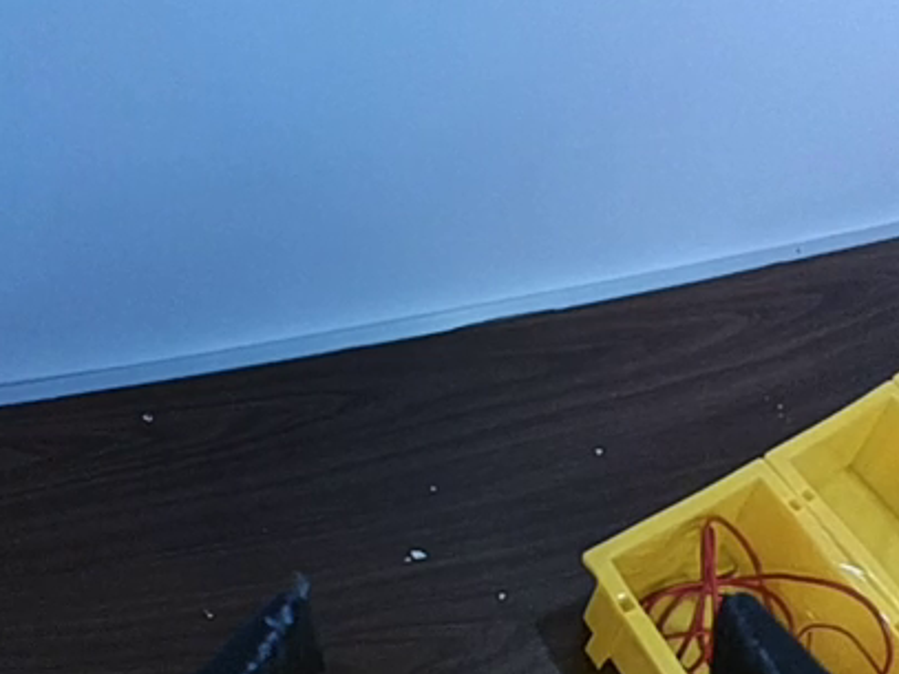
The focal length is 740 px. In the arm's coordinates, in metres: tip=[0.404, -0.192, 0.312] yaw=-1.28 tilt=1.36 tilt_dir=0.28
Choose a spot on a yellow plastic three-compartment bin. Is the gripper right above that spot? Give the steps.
Yellow plastic three-compartment bin: pixel (882, 502)
Spot straight below the gripper: below the picture
Offset right in the picture ≈ 0.265 m
Offset up in the picture ≈ 0.211 m
Picture right, in the arm's axes = (cos(yaw), sin(yaw)) = (cos(-1.28), sin(-1.28)) = (0.287, -0.958)
Picture up, in the arm's axes = (-sin(yaw), cos(yaw)) = (0.958, 0.287)
Move = offset right · picture right + offset up · picture up = 0.265 · (0.287, -0.958) + 0.211 · (0.958, 0.287) = (0.278, -0.193) m
Target = tip + move = (0.404, -0.192) + (0.278, -0.193) = (0.682, -0.385) m
Length of the move = √(0.278² + (-0.193)²) = 0.338 m
Lined up (within 0.02 m)? 0.338 ≥ 0.02, so no
